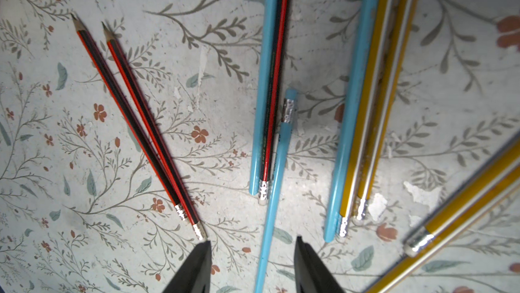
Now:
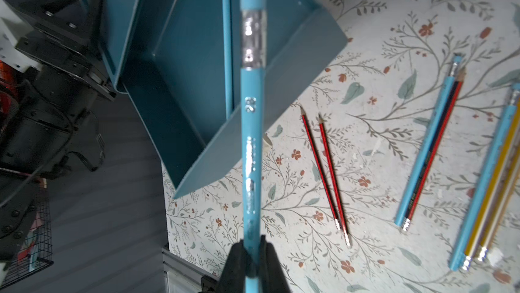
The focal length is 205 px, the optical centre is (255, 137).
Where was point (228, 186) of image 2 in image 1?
[35, 190]
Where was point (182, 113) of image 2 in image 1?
out of view
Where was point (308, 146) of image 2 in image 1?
[109, 92]
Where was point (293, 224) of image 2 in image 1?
[132, 224]
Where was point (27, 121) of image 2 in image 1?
moved
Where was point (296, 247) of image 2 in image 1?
[146, 256]
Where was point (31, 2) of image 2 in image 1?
moved
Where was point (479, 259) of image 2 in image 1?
[358, 218]
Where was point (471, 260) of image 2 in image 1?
[348, 221]
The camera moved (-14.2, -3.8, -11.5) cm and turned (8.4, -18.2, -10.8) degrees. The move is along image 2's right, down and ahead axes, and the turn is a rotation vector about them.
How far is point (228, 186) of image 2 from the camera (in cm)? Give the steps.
Match in image 1: (35, 190)
Lens distortion: small
Without the rotation = (35, 190) rotated by (-8.4, 18.2, 10.8) degrees = (131, 178)
Shift in x = 131 - 228 = -97 px
Pixels from centre = 131 - 255 = -124 px
Depth = (focal length * move right - pixels from centre * move ahead) / shift = (205 * (-14.2) - (-124) * (-11.5)) / (-97) = (-2911 - 1426) / (-97) = -4337 / (-97) = 44.7 cm
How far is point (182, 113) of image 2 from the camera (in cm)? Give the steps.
Match in image 1: out of view, so can't triangulate
Depth ~ 26.6 cm
